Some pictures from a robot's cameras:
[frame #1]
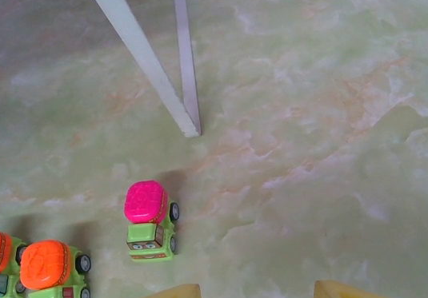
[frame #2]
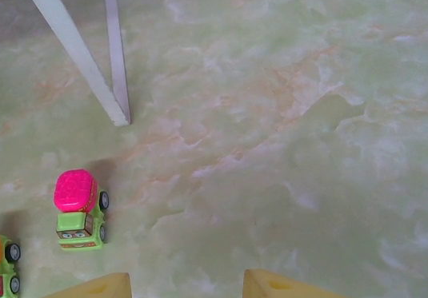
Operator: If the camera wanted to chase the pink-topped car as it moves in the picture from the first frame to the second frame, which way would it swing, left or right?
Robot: left
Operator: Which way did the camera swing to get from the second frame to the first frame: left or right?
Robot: left
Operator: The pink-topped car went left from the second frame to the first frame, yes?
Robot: no
